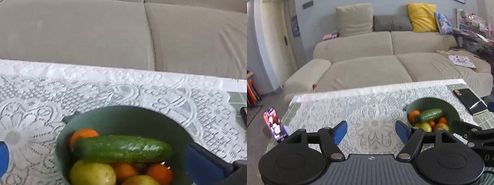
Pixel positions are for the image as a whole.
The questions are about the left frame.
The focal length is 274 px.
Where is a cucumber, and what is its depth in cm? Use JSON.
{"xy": [123, 150], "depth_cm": 36.0}
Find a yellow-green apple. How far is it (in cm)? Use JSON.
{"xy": [92, 178], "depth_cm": 34.1}
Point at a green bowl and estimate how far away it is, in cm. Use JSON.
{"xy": [120, 113], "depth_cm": 43.8}
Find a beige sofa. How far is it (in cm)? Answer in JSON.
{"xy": [65, 24], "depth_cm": 95.0}
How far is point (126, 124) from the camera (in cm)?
44.4
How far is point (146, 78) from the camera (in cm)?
66.7
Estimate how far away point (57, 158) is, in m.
0.35
